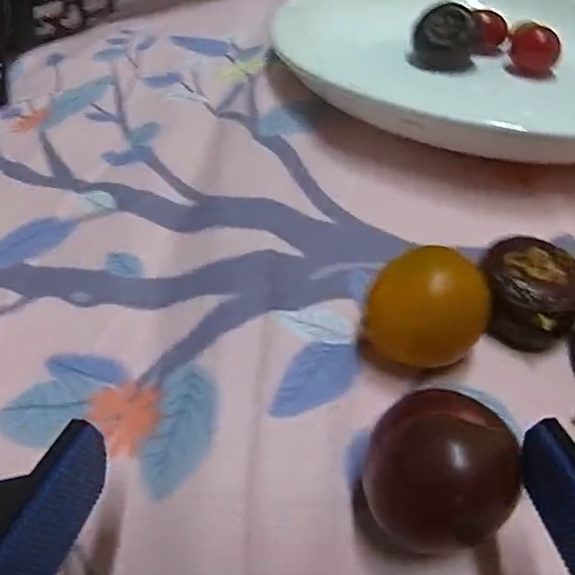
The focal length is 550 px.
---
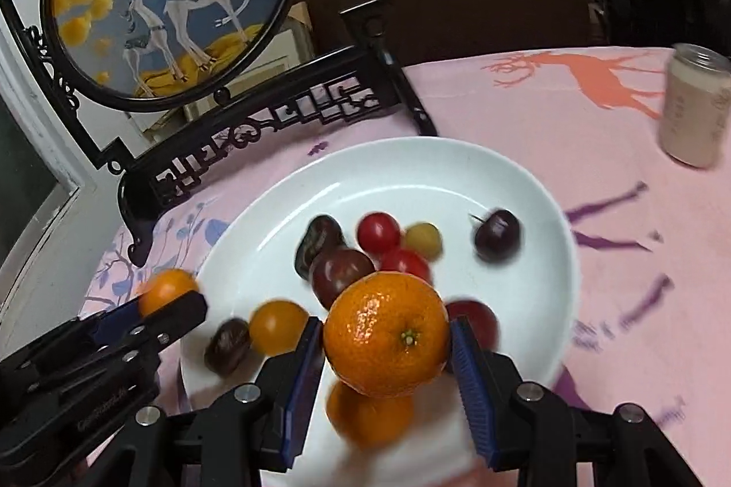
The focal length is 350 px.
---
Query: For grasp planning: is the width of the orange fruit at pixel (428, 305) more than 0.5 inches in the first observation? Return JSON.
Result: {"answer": true}
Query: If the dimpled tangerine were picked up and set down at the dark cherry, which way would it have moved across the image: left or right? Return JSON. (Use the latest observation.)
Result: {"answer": "right"}
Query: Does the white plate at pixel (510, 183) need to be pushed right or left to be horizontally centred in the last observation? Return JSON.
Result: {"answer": "left"}
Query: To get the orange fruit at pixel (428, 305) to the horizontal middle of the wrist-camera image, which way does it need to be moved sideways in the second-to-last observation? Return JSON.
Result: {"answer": "left"}
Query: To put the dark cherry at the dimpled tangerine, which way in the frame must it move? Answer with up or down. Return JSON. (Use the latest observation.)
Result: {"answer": "down"}
